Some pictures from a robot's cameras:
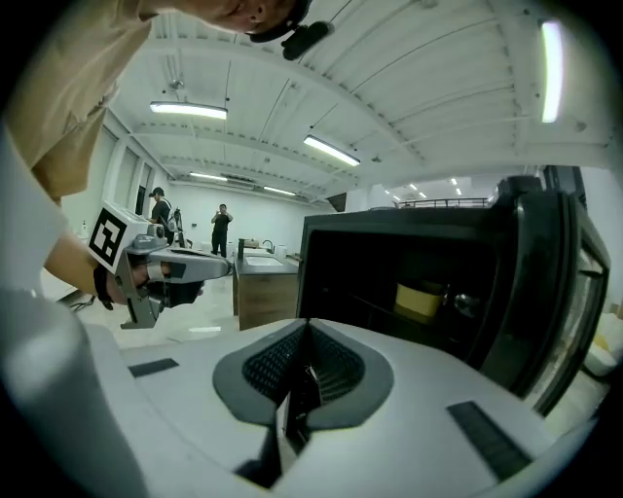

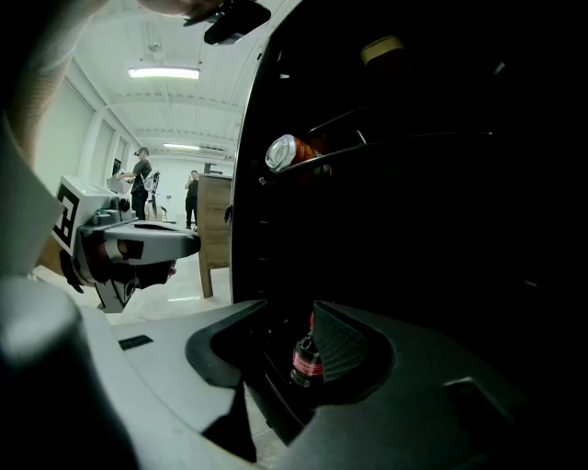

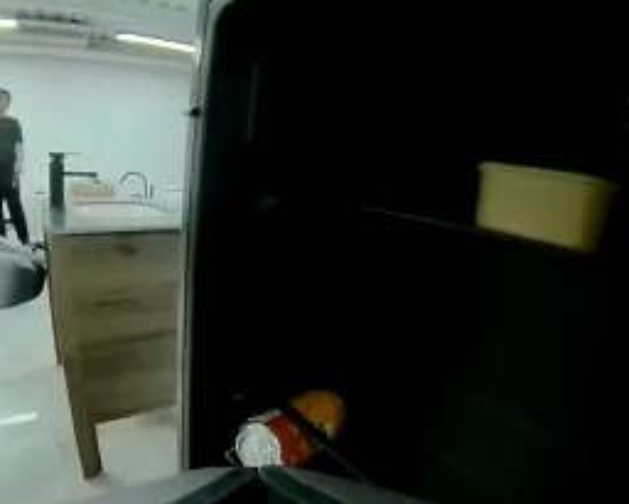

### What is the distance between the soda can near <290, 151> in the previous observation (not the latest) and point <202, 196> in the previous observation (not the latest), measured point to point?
Roughly 74 centimeters

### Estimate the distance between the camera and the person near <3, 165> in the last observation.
Roughly 305 centimeters

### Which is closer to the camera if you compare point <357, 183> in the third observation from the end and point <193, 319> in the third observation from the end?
Point <193, 319> in the third observation from the end

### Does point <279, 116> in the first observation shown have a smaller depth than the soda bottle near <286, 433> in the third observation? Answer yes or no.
No

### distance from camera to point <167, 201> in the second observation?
Roughly 432 centimeters

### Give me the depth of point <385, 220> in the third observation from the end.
Roughly 19 centimeters

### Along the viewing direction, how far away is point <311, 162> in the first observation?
Roughly 339 centimeters

